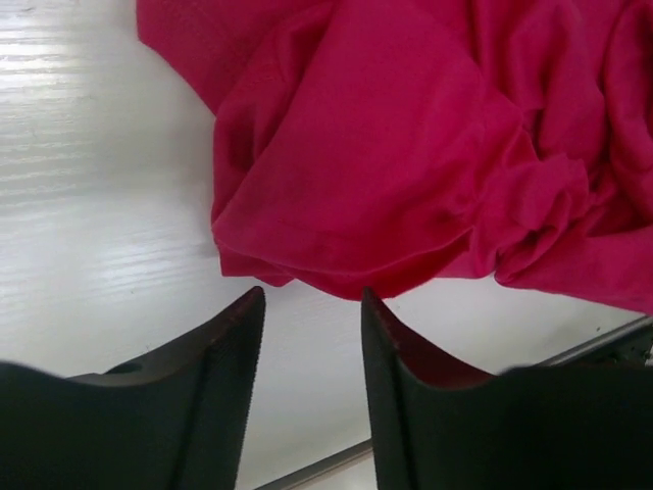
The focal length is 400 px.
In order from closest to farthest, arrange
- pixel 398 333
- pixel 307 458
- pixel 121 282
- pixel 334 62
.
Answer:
pixel 398 333 → pixel 334 62 → pixel 121 282 → pixel 307 458

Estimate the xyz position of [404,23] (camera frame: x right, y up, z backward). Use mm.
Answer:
(37, 107, -189)

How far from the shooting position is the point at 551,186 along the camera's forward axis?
0.826 ft

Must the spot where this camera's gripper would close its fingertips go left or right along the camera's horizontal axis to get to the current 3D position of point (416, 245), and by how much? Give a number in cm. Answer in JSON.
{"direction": "right", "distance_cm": 5.2}

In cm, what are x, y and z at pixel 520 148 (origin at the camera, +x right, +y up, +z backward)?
(11.7, 6.0, -24.0)

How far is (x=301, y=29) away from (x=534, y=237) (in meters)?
0.207

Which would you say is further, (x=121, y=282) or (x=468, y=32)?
(x=468, y=32)

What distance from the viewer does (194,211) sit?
0.198m

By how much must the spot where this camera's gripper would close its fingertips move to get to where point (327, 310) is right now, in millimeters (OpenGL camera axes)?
(6, -24, -112)

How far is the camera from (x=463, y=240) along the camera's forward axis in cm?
21.4

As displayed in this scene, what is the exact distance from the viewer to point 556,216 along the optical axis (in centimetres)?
26.6

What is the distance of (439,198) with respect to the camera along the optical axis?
224 mm

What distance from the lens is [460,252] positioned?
0.701 feet

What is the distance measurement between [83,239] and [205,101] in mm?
83

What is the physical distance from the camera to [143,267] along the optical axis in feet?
0.648

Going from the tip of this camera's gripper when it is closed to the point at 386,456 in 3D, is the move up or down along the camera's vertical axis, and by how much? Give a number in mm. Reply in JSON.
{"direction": "down", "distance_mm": 24}

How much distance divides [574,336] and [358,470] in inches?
10.84

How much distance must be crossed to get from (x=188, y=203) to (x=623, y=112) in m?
0.303

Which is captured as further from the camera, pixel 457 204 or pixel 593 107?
pixel 593 107

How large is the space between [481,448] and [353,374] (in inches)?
10.47

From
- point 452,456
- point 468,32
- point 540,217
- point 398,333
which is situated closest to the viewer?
point 452,456

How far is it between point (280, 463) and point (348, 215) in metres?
0.207

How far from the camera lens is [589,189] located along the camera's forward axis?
0.295 meters

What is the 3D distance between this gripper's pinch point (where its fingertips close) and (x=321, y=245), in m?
0.053

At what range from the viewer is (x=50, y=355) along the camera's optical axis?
19.5cm

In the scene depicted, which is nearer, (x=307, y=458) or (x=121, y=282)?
(x=121, y=282)

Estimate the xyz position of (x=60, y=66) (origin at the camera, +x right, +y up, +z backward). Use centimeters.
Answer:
(-10.3, 7.0, -15.3)
